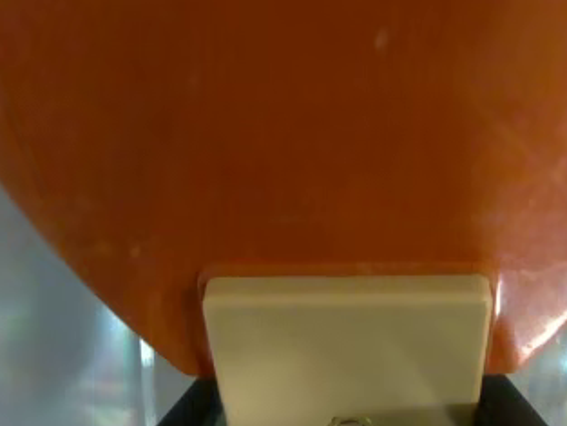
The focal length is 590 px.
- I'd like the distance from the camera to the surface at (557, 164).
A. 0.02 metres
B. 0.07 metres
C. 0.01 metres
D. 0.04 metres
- B. 0.07 metres
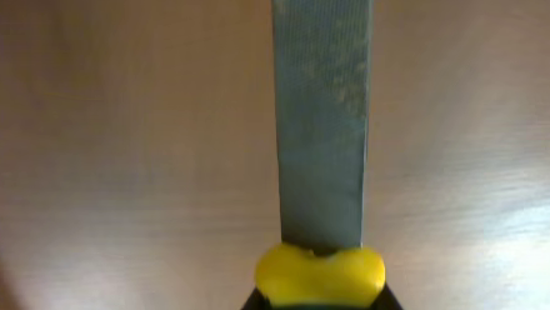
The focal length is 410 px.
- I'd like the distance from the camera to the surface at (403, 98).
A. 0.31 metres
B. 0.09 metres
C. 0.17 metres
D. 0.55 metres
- C. 0.17 metres
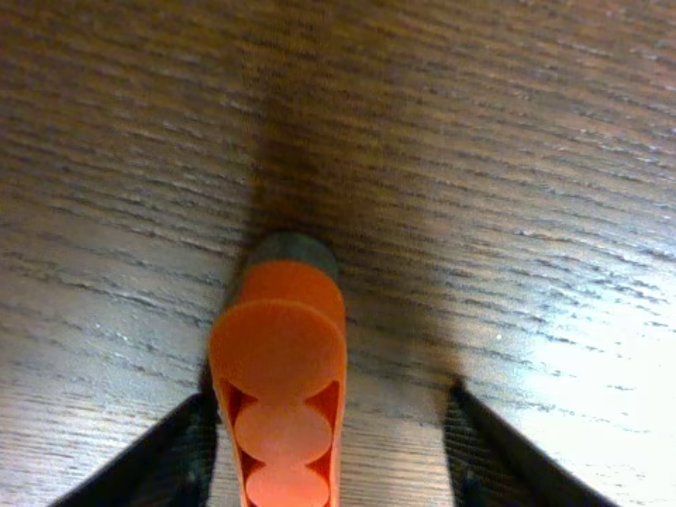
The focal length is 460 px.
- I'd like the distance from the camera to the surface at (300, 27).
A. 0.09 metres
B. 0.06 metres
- B. 0.06 metres
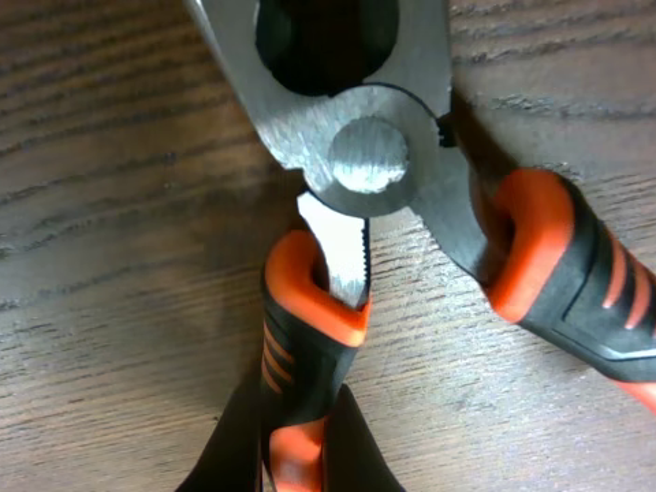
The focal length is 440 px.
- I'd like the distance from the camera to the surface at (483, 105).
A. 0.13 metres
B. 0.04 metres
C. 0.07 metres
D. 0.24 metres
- C. 0.07 metres
